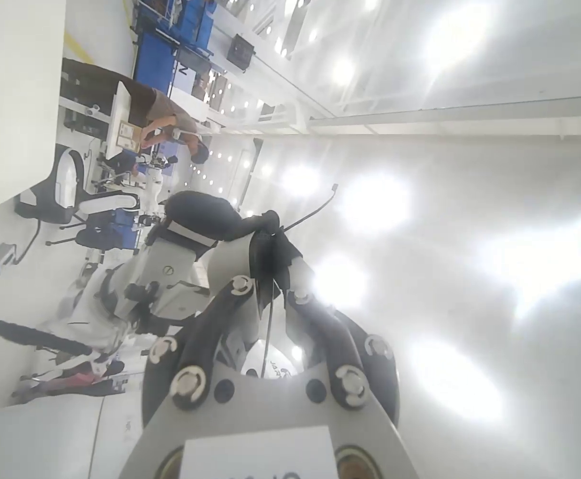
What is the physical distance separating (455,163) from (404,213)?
90.7cm

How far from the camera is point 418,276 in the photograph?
331.0cm

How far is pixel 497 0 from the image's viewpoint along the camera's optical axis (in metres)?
2.903

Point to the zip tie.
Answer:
(311, 213)

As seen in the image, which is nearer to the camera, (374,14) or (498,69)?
(498,69)

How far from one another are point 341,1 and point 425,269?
5897 mm

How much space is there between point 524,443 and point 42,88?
4.179 m

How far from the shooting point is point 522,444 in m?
2.324

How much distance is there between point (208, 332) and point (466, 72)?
448.1 centimetres

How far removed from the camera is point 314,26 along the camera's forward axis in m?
5.128

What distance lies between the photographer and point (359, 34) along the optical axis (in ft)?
14.732

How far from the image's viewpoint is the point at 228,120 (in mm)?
6663

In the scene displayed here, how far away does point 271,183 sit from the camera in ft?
19.677

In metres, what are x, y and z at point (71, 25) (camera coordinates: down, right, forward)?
(-2.300, -2.351, 2.110)

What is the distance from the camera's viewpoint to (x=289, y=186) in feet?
18.343

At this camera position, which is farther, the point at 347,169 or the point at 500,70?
the point at 347,169

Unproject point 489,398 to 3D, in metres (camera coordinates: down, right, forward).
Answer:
(1.775, 2.201, 2.557)

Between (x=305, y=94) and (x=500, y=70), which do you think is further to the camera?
(x=305, y=94)
